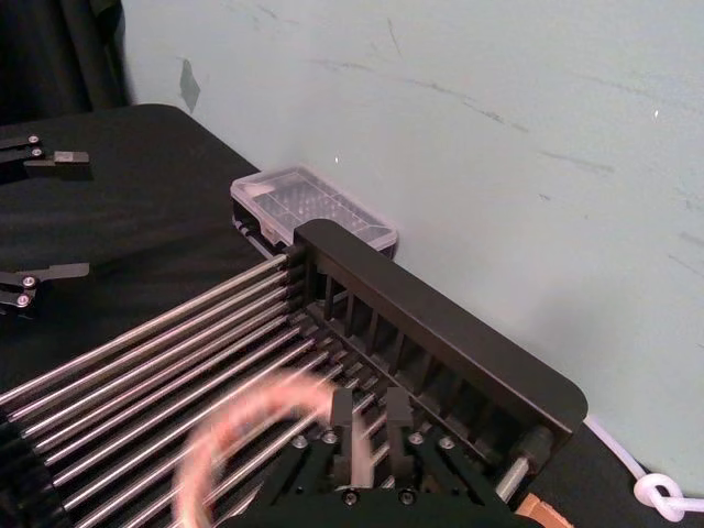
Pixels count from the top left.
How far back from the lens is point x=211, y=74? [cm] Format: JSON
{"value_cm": 58.1}

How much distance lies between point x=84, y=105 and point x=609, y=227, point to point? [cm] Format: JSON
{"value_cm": 94.2}

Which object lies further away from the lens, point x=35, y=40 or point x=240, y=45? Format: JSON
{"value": "point x=35, y=40"}

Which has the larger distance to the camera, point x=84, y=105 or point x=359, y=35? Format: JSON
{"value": "point x=84, y=105"}

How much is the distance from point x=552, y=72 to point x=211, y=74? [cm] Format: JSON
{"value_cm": 47.8}

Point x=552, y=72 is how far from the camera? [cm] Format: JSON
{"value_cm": 24.5}

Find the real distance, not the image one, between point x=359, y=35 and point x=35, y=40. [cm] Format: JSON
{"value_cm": 73.5}

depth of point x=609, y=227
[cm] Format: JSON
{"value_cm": 25.3}

